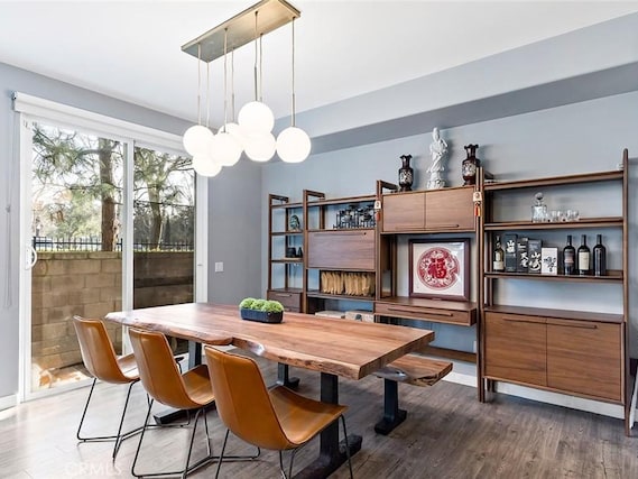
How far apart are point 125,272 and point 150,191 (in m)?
0.89

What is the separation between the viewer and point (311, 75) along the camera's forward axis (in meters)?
3.35

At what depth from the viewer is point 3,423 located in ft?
8.86

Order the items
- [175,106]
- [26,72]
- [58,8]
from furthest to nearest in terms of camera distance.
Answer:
1. [175,106]
2. [26,72]
3. [58,8]

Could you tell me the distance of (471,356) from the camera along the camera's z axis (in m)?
3.55

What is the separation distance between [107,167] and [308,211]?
226 cm

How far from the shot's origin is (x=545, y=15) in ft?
8.39

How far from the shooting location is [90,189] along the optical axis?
3.56m

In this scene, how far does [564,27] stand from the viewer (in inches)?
107

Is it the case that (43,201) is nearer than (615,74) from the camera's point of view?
No

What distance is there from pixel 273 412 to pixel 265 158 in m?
1.40

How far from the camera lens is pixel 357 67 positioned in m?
3.22

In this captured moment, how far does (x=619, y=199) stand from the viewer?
9.91 feet

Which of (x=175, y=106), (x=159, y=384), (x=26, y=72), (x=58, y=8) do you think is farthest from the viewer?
(x=175, y=106)

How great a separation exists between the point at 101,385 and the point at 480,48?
4306 millimetres

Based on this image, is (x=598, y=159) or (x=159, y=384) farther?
(x=598, y=159)

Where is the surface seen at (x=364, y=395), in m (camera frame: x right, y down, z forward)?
(0.39, 1.34, 3.34)

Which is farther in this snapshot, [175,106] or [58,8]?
[175,106]

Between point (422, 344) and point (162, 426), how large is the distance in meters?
1.89

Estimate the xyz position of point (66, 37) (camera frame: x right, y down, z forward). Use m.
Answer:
(-1.78, -1.42, 2.66)

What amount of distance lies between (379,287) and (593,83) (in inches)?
90.7

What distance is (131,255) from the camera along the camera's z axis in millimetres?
3841

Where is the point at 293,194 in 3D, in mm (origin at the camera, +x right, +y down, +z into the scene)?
(-338, -581, 5007)
